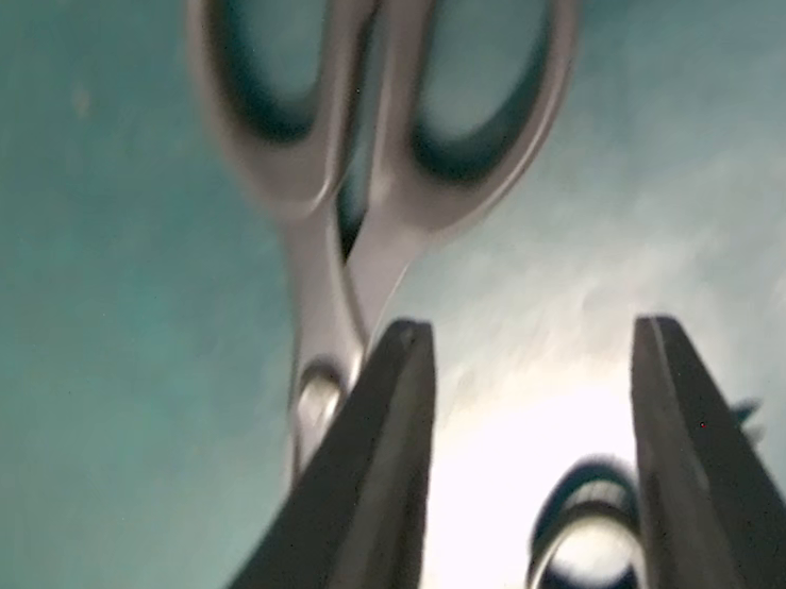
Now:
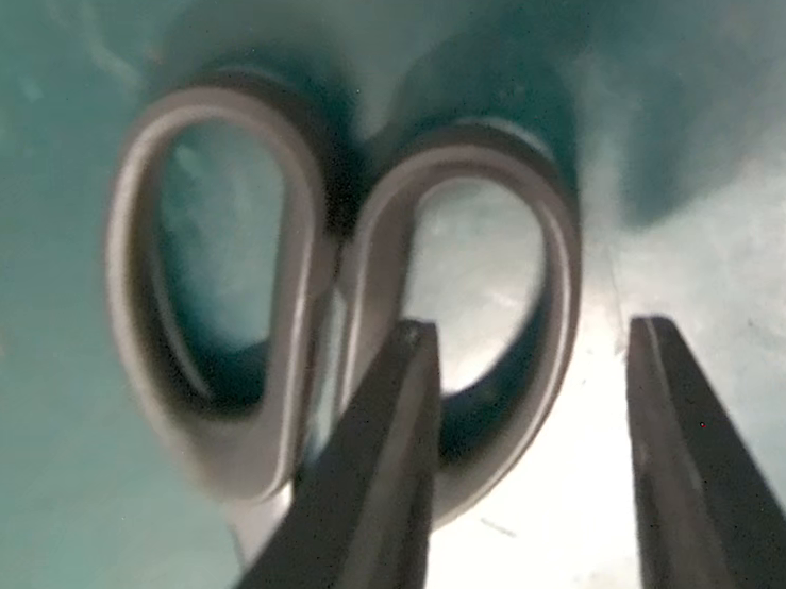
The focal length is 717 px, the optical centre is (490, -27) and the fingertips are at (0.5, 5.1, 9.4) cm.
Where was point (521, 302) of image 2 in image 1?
[533, 42]
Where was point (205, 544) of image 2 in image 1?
[256, 276]
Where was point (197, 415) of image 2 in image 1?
[258, 143]
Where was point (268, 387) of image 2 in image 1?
[317, 114]
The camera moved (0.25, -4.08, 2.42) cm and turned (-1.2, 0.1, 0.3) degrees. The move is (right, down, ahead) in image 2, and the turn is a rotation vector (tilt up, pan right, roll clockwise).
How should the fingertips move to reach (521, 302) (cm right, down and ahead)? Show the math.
Match in image 1: (533, 42)
Lens distortion: small
Corrected for the turn = (533, 42) rotated by (1.2, -0.1, -0.3) degrees = (532, 27)
Parallax in y = 27 − 302 = -275 px
Pixels from centre = 27 − (-27) = 54 px
Depth = (focal length × move down − pixels from centre × move ahead) / parallax = (717 × (-4.08) − 54 × 2.42) / (-275) = (-2925.36 − 130.68) / (-275) = -3056.04 / (-275) = 11.1 cm
Right of the camera ≈ 0.5 cm
Down from the camera ≈ 4.8 cm
From the fingertips = (right, down, depth) − fingertips = (0.5, 4.8, 11.1) − (0.5, 5.1, 9.4) = (0.0, -0.3, 1.7) cm
Between the fingers? no
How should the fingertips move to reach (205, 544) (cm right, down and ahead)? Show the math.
Match in image 1: (256, 276)
Lens distortion: small
Corrected for the turn = (256, 276) rotated by (1.2, -0.1, -0.3) degrees = (258, 260)
Parallax in y = 260 − 544 = -284 px
Pixels from centre = 260 − (-27) = 287 px
Depth = (focal length × move down − pixels from centre × move ahead) / parallax = (717 × (-4.08) − 287 × 2.42) / (-284) = (-2925.36 − 694.54) / (-284) = -3619.9 / (-284) = 12.7 cm
Right of the camera ≈ -5.1 cm
Down from the camera ≈ 9.5 cm
From the fingertips = (right, down, depth) − fingertips = (-5.1, 9.5, 12.7) − (0.5, 5.1, 9.4) = (-5.6, 4.4, 3.3) cm
Between the fingers? no
